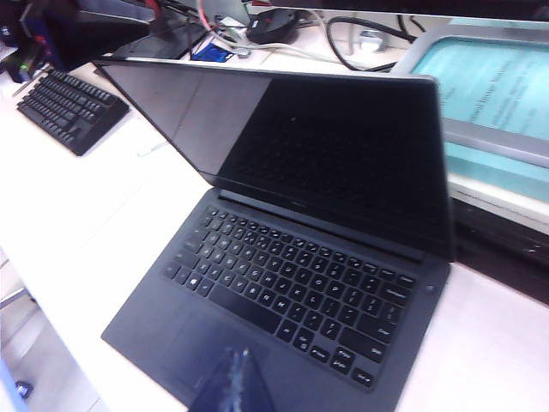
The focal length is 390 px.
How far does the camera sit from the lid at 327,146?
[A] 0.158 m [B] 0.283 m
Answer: [B] 0.283 m
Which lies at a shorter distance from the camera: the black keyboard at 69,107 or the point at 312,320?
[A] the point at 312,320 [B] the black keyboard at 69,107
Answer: [A] the point at 312,320
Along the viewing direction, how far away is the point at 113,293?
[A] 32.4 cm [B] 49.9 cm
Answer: [B] 49.9 cm
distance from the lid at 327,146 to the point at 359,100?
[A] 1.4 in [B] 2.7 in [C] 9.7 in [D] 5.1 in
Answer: [B] 2.7 in
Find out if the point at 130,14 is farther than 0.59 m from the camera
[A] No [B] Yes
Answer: [A] No
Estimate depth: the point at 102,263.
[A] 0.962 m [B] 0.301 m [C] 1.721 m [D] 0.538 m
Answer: [D] 0.538 m
